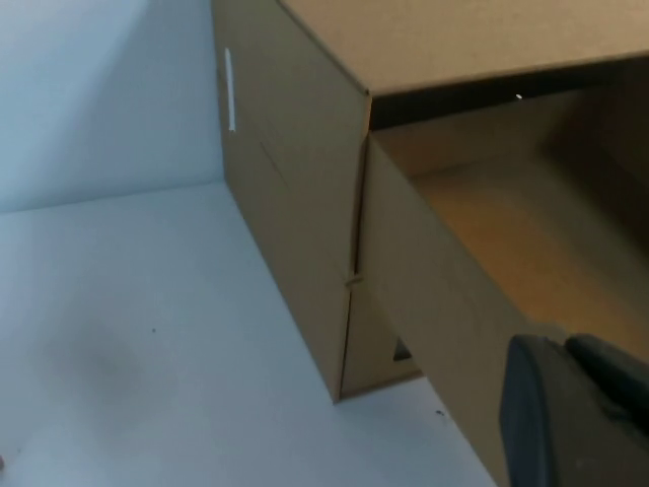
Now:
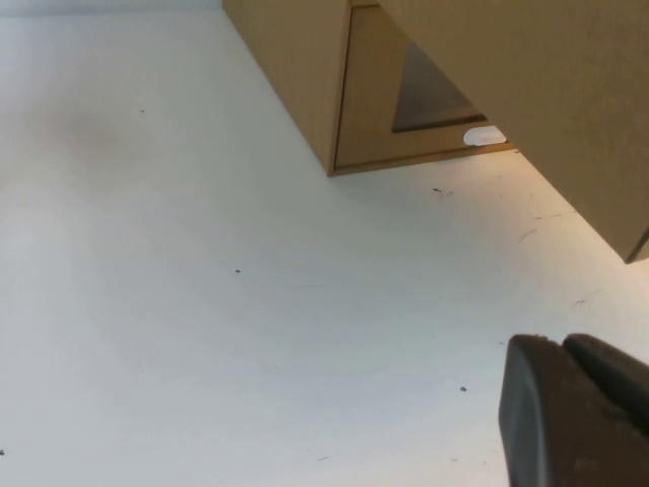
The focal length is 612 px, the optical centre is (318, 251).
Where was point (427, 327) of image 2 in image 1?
out of view
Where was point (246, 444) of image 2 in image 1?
out of view
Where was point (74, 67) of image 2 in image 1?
[84, 269]
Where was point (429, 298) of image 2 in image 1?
out of view
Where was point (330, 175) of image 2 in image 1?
[336, 402]
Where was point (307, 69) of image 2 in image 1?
[310, 302]
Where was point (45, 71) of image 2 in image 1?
[56, 277]
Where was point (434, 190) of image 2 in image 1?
[437, 412]
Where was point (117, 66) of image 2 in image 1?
[125, 264]
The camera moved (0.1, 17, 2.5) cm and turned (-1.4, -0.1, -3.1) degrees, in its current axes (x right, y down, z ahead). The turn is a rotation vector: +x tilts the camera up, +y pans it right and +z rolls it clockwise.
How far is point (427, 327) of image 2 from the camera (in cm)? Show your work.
In image 1: out of view, so can't triangulate
Depth ≈ 36.4 cm
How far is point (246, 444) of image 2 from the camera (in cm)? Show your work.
In image 1: out of view, so can't triangulate
Depth ≈ 30.1 cm
